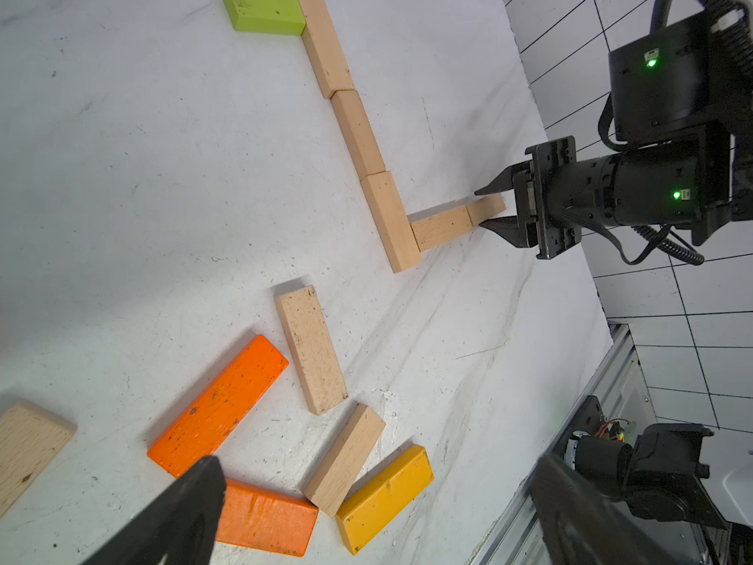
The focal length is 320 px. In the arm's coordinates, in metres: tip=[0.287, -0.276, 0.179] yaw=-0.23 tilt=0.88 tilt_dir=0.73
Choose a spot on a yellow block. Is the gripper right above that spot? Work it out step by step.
Yellow block: at (370, 509)
Going straight down, the gripper lands at: (243, 409)
Gap right in the picture ≈ 0.100 m
Gap up in the picture ≈ -0.077 m
Picture right, in the arm's axes = (cos(yaw), sin(yaw)) = (cos(-0.23), sin(-0.23)) = (0.974, -0.228)
Picture up, in the arm's axes = (-sin(yaw), cos(yaw)) = (0.228, 0.974)
Move = gap right × picture right + gap up × picture up = 0.100 × (0.974, -0.228) + (-0.077) × (0.228, 0.974) = (0.080, -0.098) m
Goal = tip + move = (0.287, -0.276) + (0.080, -0.098) = (0.367, -0.374) m
Length of the move = √(0.080² + (-0.098)²) = 0.127 m
Lined up (within 0.02 m)? 0.127 ≥ 0.02, so no
